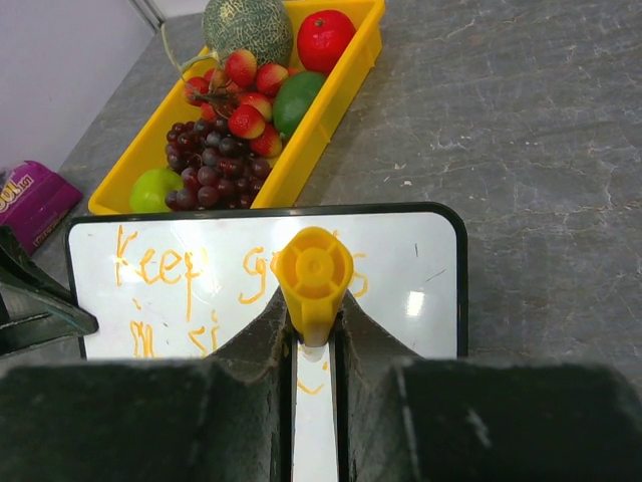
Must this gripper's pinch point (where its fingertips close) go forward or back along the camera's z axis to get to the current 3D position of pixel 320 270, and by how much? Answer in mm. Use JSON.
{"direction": "back", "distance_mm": 77}

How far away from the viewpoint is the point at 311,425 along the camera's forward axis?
252mm

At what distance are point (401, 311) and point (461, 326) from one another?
0.03m

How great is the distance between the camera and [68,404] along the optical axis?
0.03m

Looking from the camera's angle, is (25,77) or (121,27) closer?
(25,77)

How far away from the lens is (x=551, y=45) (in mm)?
416

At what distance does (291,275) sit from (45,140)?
82.7 cm

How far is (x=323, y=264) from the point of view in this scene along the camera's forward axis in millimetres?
72

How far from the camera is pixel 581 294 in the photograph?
11.55 inches

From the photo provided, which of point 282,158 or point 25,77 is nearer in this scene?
point 282,158

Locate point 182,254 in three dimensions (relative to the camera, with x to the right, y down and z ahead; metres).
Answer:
(-0.095, 0.009, 0.272)

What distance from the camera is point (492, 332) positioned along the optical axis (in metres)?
0.30

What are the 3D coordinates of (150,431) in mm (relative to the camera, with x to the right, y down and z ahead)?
(-13, 15, 31)

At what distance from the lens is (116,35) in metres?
0.79

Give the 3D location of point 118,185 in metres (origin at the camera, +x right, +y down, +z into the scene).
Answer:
(-0.250, -0.070, 0.487)

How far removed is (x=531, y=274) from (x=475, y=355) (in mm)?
80

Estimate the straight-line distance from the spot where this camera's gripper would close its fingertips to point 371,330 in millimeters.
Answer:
56

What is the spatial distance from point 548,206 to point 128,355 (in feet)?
1.20

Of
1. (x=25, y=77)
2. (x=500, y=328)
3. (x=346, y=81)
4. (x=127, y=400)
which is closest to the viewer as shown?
(x=127, y=400)

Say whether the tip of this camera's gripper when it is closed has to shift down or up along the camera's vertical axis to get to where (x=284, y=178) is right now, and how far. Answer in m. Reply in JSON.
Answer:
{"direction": "up", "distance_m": 0.081}

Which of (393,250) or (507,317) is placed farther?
(507,317)

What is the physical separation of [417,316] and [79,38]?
0.83 meters

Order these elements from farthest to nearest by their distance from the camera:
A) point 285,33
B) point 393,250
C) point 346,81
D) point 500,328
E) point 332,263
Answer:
point 285,33 → point 346,81 → point 500,328 → point 393,250 → point 332,263

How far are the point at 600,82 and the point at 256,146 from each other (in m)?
0.36

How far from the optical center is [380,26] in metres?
0.54

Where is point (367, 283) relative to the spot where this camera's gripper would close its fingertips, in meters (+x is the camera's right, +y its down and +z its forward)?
(0.030, 0.006, 0.080)

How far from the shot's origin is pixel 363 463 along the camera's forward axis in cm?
6.7
